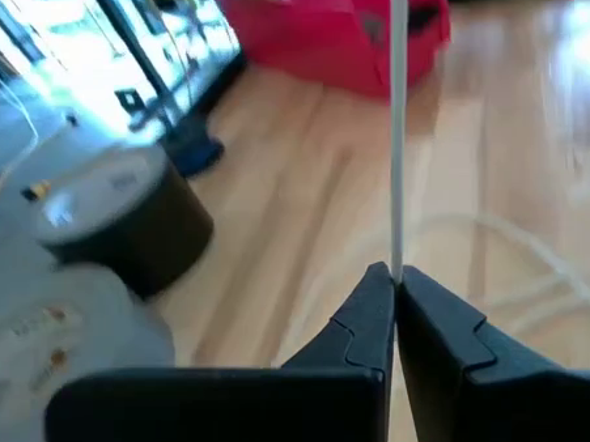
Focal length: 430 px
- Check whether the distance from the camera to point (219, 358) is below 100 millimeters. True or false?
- false
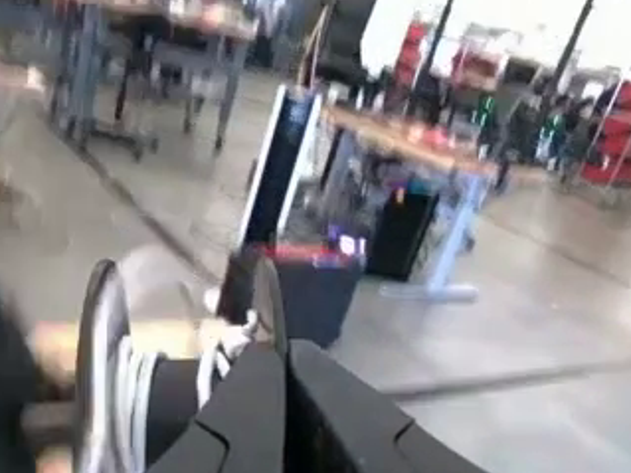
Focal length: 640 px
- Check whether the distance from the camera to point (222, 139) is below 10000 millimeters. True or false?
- true
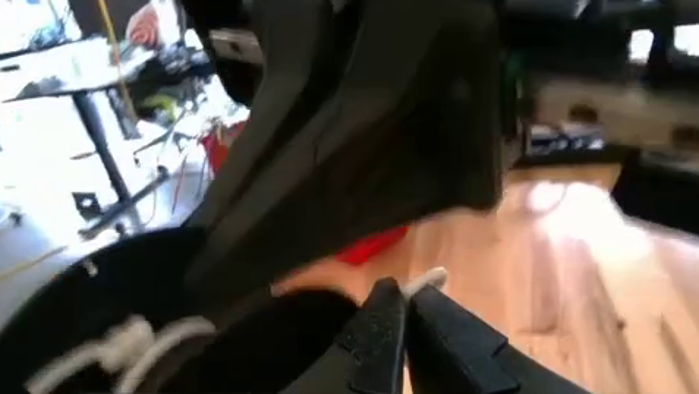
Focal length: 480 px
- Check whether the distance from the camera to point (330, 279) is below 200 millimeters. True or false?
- false
